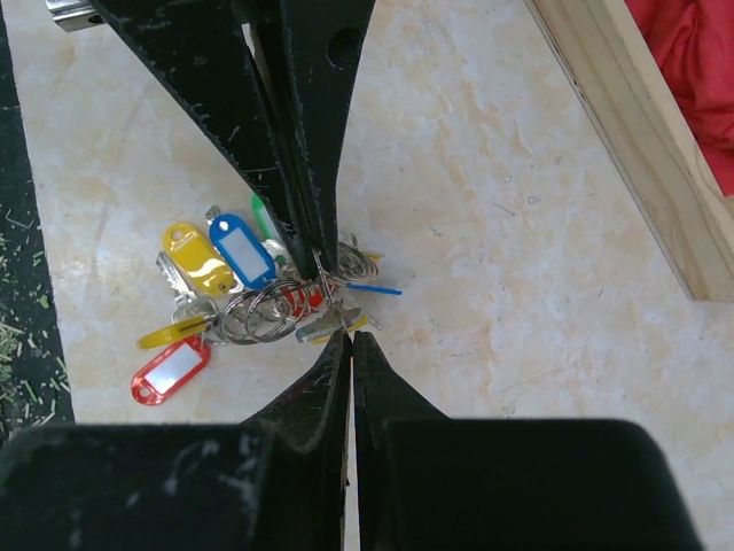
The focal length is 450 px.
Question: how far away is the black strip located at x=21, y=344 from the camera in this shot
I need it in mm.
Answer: 251 mm.

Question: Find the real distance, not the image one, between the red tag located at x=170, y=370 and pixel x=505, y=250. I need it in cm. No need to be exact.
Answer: 23 cm.

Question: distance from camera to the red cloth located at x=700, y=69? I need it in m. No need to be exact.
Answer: 0.29 m.

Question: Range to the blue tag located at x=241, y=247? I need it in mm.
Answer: 264 mm.

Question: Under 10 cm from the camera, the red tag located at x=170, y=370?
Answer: No.

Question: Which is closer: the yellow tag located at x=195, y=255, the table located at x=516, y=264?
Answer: The yellow tag.

